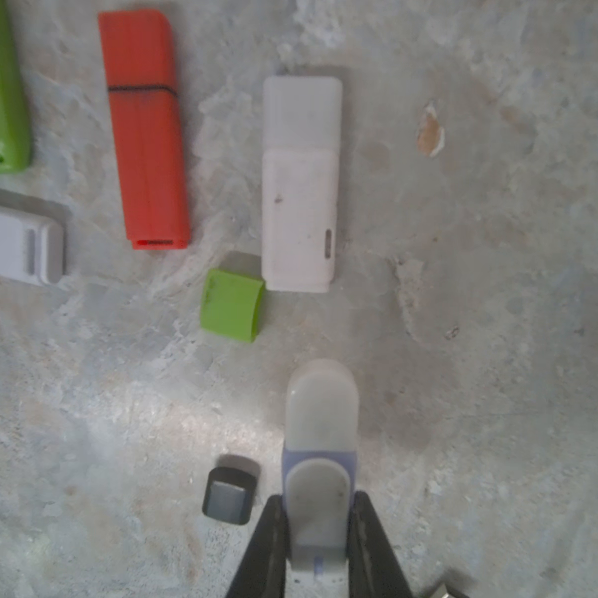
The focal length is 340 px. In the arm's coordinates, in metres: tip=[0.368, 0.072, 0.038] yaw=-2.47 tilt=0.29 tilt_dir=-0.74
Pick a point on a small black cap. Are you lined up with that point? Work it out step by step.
Small black cap: pixel (232, 484)
Where the gripper would land: (318, 508)
Gap right in the picture ~ -0.031 m
Gap up in the picture ~ -0.009 m (measured parallel to the ground, though from here the point appears above the landing spot)
Picture right, in the arm's axes = (cos(yaw), sin(yaw)) = (cos(-2.47), sin(-2.47)) = (-0.783, -0.622)
Picture up, in the arm's axes = (-sin(yaw), cos(yaw)) = (0.622, -0.783)
Move = gap right * picture right + gap up * picture up = -0.031 * (-0.783, -0.622) + (-0.009) * (0.622, -0.783) = (0.019, 0.026) m
New position = tip + move = (0.368, 0.072) + (0.019, 0.026) = (0.387, 0.098) m
Distance to move = sqrt(0.019**2 + 0.026**2) = 0.032 m
Lined up (within 0.02 m)? 0.032 >= 0.02, so no
